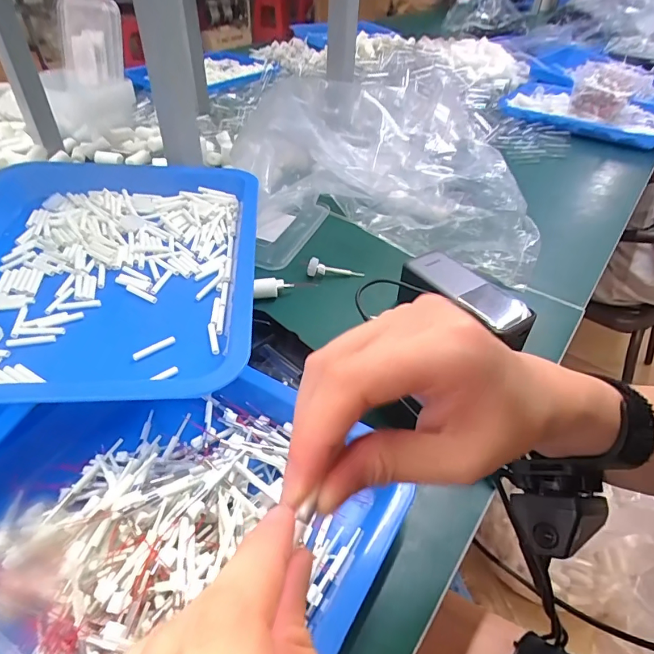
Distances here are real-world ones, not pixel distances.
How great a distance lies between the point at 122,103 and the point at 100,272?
1.777ft

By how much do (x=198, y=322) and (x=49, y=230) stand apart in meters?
0.20

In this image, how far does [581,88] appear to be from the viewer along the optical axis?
823 millimetres

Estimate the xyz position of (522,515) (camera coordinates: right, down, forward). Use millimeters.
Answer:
(99, 96, 227)

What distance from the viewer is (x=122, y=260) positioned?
393mm

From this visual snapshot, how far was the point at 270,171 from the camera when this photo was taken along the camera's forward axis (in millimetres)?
569

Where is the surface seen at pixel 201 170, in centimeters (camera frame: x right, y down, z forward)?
(-14.1, -17.6, 50.4)

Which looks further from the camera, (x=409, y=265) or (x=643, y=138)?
(x=643, y=138)

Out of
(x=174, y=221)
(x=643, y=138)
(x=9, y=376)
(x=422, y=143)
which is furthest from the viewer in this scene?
(x=643, y=138)

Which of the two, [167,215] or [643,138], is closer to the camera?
[167,215]

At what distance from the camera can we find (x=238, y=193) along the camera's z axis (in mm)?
479

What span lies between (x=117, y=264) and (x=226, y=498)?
23.0cm

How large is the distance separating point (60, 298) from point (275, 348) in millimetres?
176

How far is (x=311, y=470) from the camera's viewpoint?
0.14 metres

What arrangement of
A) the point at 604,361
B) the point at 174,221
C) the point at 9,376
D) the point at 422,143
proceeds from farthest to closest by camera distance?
the point at 604,361, the point at 422,143, the point at 174,221, the point at 9,376

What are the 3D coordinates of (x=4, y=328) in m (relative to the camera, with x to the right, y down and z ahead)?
(-0.234, 0.001, 0.325)

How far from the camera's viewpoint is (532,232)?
522 mm

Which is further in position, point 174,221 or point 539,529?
point 174,221

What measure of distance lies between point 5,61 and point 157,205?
16.05 inches

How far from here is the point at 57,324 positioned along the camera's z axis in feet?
1.09

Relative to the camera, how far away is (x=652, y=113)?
91.9 cm

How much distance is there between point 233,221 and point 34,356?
0.23 metres

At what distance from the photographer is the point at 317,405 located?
0.14m
